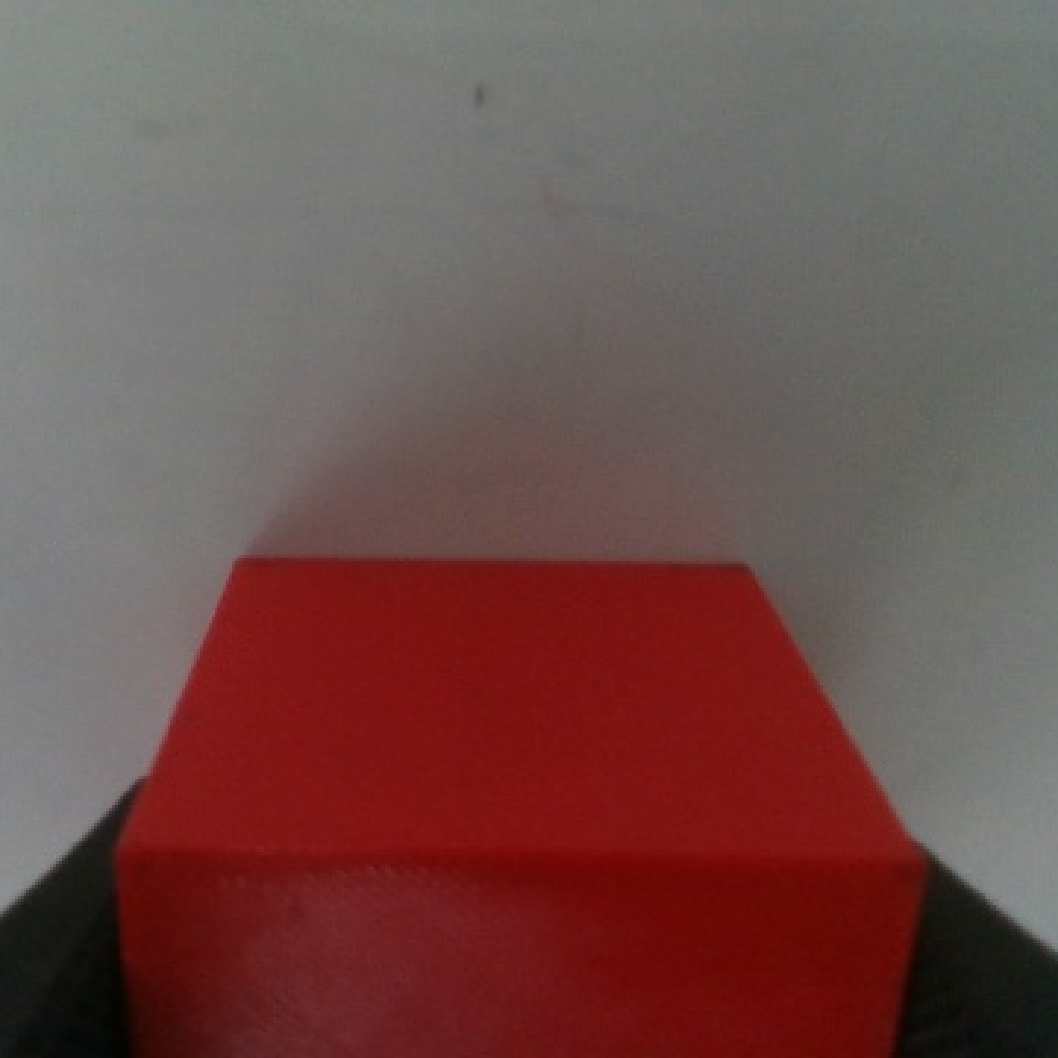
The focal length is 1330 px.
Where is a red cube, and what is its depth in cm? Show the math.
Pixel: (512, 771)
Edge pixels: (136, 808), (891, 808)
Size in the image = 891 − 136 = 755 px
Physical size ≈ 5.4 cm
Distance = focal length × physical size ÷ size in the image = 1330 × 5.4 ÷ 755 = 9.5 cm
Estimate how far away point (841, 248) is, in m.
0.128
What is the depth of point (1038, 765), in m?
0.148
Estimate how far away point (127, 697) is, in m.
0.144
